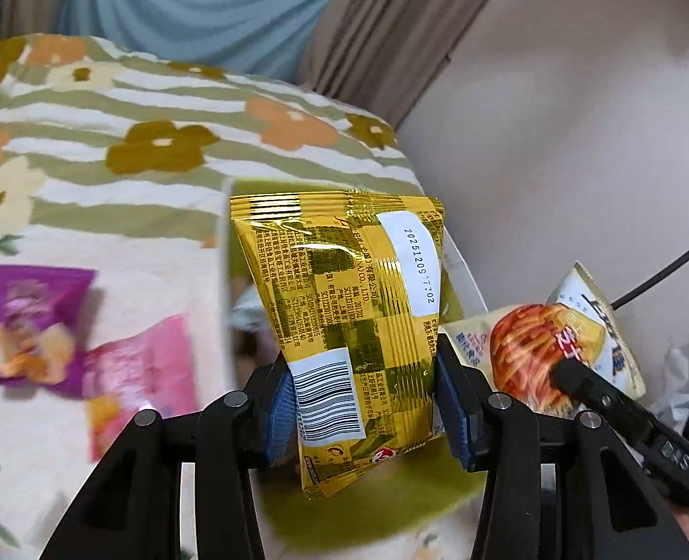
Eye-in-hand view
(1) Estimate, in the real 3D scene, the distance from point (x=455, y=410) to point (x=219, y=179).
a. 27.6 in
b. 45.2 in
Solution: a
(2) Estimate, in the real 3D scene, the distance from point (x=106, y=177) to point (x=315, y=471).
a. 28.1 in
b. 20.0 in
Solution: a
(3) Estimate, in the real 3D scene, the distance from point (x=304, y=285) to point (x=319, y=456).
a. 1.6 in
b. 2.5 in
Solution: b
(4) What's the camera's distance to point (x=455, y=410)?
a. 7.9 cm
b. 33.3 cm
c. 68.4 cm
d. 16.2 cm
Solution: a
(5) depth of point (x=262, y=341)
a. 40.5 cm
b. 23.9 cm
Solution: b
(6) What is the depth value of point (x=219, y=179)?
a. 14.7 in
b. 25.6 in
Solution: b
